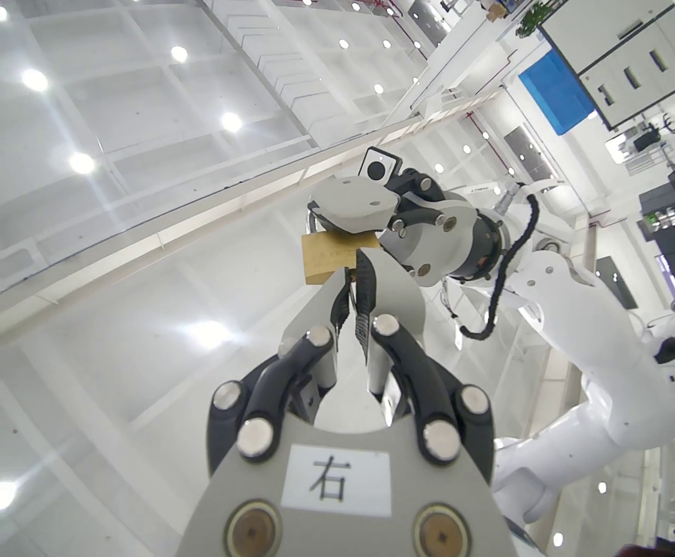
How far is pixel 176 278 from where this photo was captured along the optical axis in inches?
89.64

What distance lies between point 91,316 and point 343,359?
226.3 centimetres

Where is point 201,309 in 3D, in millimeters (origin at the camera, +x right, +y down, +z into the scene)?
(-1290, 419, 2272)

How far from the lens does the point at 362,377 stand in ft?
9.035

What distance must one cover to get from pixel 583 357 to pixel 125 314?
2.692m

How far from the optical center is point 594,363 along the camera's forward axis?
0.297 m

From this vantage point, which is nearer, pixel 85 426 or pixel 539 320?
pixel 539 320

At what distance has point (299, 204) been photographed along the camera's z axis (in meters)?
3.202

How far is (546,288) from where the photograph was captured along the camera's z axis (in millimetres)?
287

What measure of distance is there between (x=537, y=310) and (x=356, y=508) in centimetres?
34.6

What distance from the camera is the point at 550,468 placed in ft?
1.133

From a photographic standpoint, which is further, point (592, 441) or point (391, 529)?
point (592, 441)

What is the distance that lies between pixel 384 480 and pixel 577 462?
0.484 meters

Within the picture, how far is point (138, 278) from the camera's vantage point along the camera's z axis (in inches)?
83.29

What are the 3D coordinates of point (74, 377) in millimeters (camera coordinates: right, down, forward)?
(-1927, 824, 1625)

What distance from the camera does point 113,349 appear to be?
1838 millimetres

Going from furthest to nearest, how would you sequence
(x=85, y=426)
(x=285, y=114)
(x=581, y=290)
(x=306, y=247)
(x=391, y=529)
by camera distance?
(x=285, y=114) > (x=85, y=426) > (x=581, y=290) > (x=306, y=247) > (x=391, y=529)

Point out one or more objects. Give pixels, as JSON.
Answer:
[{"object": "brass lock", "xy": [329, 259]}]
